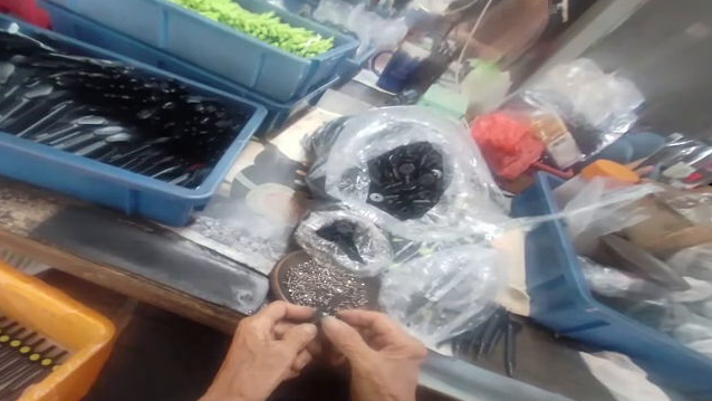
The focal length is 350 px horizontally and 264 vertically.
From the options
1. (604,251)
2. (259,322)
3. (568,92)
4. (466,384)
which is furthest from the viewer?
(568,92)

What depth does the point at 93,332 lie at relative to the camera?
315 mm

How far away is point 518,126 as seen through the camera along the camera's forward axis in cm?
102.3

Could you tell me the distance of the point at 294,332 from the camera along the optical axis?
0.830ft

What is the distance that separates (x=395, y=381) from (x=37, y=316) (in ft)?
1.448

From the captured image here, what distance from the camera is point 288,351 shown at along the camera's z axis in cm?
22.4

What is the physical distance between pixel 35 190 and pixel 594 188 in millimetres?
658

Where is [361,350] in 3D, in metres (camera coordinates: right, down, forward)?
(0.007, 0.148, 0.250)

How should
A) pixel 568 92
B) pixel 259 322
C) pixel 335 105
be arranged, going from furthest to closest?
pixel 568 92 > pixel 335 105 > pixel 259 322

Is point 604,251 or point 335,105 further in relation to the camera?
point 335,105

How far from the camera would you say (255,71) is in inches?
20.73

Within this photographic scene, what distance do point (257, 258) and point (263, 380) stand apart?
178 millimetres

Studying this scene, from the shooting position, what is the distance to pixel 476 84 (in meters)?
1.247

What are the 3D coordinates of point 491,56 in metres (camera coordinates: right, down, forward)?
(0.577, -0.843, 2.114)

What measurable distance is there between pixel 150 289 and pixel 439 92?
30.03 inches

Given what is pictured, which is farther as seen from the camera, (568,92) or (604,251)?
(568,92)

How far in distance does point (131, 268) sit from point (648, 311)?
59.0 centimetres

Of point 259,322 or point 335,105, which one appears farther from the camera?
point 335,105

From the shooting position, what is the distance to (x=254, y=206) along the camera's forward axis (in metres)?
0.428

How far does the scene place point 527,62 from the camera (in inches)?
225.94

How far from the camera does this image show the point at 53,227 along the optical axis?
260 millimetres

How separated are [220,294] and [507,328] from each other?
0.350m

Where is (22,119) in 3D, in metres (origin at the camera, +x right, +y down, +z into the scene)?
(-0.301, -0.104, 0.288)
